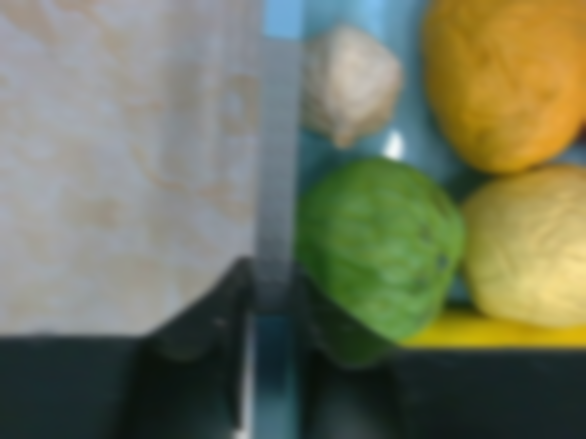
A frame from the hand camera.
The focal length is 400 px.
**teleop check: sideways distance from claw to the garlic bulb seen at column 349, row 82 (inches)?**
1.2 in right.

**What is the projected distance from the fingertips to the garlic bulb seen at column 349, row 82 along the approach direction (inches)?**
Approx. 2.1 in.

